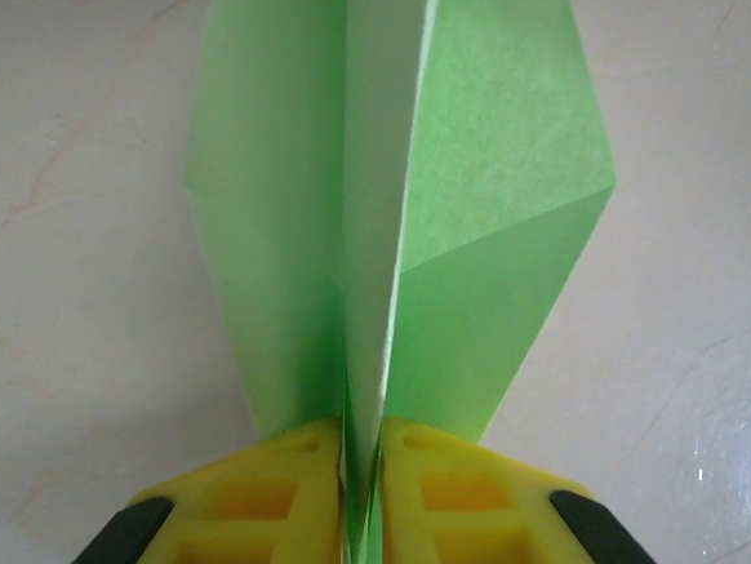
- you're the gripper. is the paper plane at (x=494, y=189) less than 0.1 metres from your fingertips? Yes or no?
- Yes
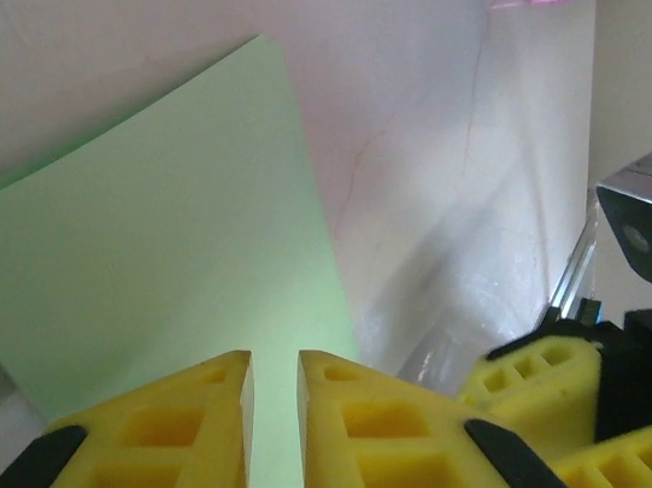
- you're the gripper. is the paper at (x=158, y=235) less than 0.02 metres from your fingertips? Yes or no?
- No
